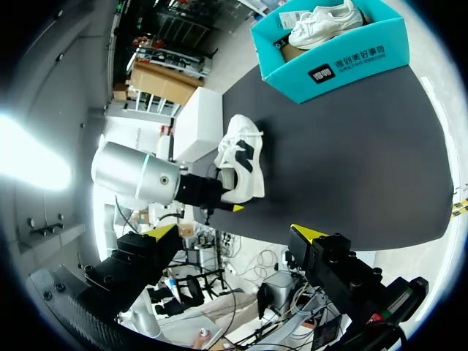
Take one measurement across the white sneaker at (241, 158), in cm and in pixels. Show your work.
True span ≈ 12.7 cm
Opposite edges: (215, 159), (259, 158)
Apparent span = sqrt((259 - 215)^2 + (159 - 158)^2) = 44 px
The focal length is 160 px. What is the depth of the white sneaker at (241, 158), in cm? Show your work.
Distance = focal length * true span / apparent span = 160 * 12.7 / 44 = 46.2 cm
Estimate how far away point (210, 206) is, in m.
0.331
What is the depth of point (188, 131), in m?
0.733
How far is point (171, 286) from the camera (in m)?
1.459
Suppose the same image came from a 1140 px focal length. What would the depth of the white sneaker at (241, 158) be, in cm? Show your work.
Distance = focal length * true span / apparent span = 1140 * 12.7 / 44 = 329.0 cm
